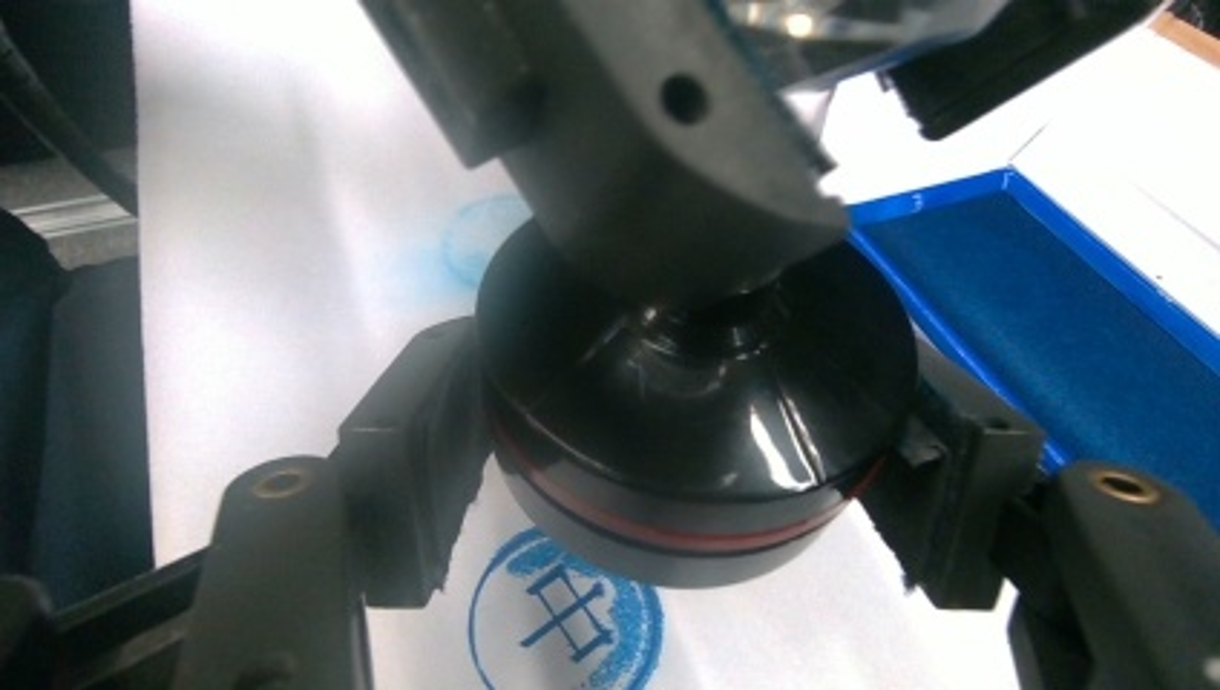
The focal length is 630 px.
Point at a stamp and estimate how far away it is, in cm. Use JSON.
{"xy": [565, 625], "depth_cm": 13.2}
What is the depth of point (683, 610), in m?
0.136
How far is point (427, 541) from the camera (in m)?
0.072
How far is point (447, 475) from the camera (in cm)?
7.7
